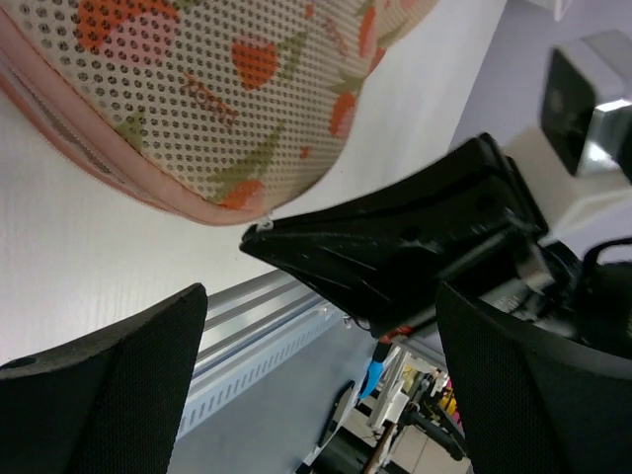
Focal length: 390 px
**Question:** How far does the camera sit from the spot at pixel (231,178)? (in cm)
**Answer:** 14.1

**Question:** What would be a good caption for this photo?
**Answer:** A black gripper reaches the pink edge of a fruit-patterned cloth on a white surface.

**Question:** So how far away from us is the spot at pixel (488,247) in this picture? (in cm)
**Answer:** 15.7

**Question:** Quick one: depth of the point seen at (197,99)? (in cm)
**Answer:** 12.3

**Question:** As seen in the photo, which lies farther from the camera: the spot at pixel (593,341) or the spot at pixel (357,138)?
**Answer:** spot at pixel (357,138)

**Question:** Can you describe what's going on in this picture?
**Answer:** A black robotic gripper is next to the edge of a cream fabric item with a pink border and a red fruit-like print, which lies on a white surface. Below the surface's edge is an open grey drawer or compartment holding a jumble of tools and other items. Dark gripper parts also fill the lower corners of the view.

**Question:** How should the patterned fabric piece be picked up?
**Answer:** Pinch it gently by its pink border.

